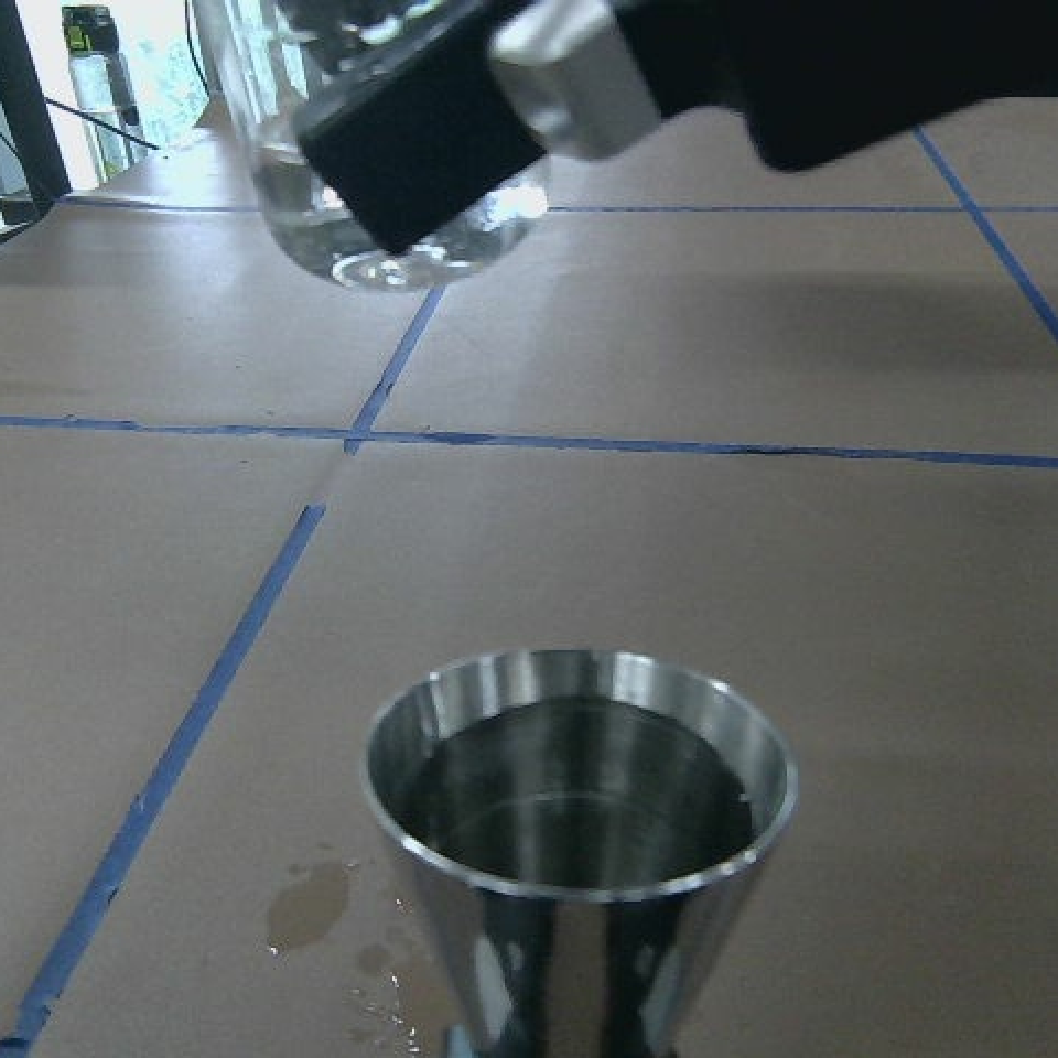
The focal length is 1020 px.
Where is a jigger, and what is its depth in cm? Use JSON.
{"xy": [583, 805], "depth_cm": 15.1}
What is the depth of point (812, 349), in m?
0.624
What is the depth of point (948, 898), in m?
0.305
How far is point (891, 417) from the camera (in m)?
0.548
